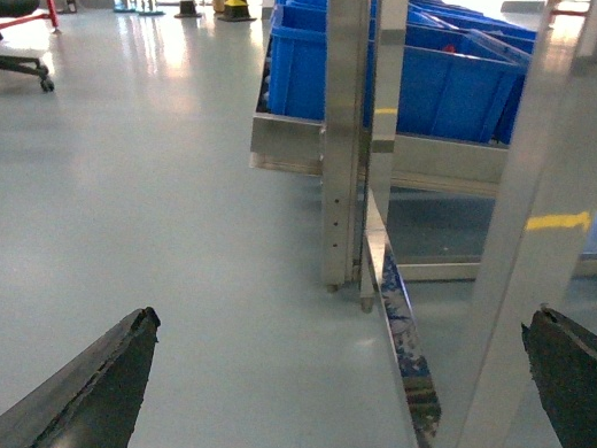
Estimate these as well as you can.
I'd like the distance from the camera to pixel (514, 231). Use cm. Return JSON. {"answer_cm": 25.9}
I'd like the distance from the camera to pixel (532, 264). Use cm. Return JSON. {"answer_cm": 26.0}
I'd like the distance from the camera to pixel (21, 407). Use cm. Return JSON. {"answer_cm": 7.3}
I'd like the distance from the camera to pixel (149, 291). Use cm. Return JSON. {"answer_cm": 97.8}
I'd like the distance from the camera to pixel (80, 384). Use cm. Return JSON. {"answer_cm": 7.7}
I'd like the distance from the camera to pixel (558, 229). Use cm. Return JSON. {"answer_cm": 24.8}
